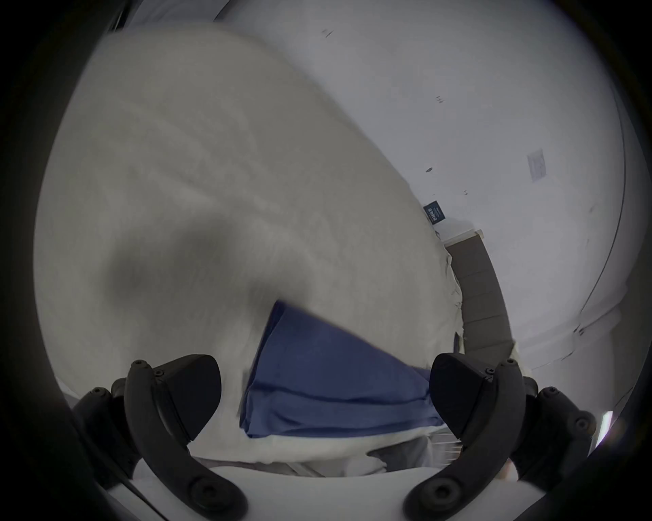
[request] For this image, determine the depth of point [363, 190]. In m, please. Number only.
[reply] 0.433
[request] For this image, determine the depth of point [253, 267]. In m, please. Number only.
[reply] 0.172
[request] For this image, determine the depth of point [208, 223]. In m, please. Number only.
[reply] 0.150
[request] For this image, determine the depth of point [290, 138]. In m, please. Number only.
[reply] 0.292
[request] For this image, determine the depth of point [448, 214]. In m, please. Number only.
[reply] 1.159
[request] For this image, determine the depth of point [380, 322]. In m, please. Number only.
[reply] 0.306
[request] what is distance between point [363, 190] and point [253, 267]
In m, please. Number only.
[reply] 0.351
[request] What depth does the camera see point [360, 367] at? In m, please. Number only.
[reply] 0.228
